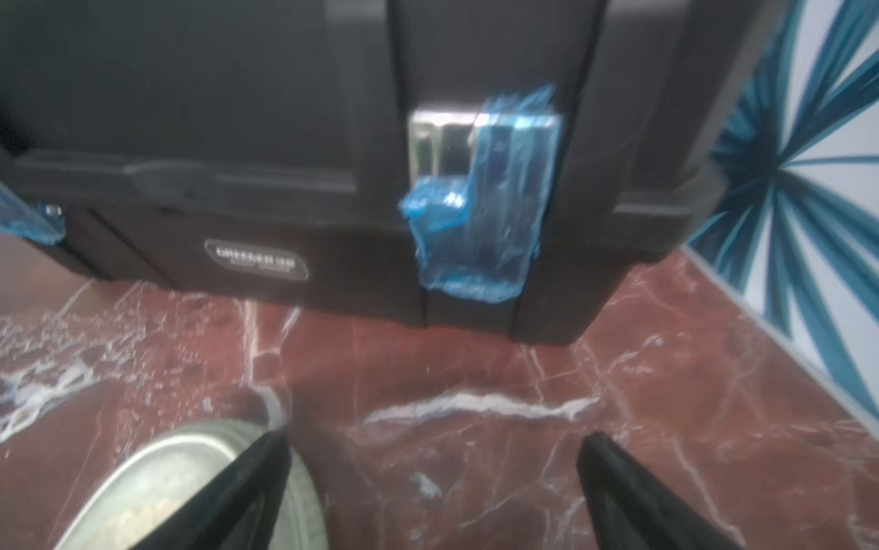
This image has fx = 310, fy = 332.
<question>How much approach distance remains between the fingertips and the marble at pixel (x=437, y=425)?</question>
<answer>Measured along the approach axis, the fingertips are short of the marble at pixel (x=437, y=425) by 54 mm.</answer>
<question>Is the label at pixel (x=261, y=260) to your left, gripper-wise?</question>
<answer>Yes.</answer>
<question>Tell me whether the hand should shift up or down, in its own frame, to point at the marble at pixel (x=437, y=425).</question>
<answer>In the gripper's own frame, the vertical direction toward the marble at pixel (x=437, y=425) is down.</answer>
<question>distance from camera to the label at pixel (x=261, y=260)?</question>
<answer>Relative to the camera, the label at pixel (x=261, y=260) sits at a depth of 175 mm.</answer>
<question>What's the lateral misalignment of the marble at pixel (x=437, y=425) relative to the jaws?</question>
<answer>Measured left/right from the fingertips, the marble at pixel (x=437, y=425) sits 2 mm right.</answer>
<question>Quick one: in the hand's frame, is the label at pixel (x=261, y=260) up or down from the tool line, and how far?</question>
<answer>In the wrist view, the vertical jog that puts the tool tip in line with the label at pixel (x=261, y=260) is 14 mm up.</answer>
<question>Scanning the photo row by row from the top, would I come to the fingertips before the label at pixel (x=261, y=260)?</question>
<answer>No.</answer>
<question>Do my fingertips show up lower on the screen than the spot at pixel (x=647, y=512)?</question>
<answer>No.</answer>
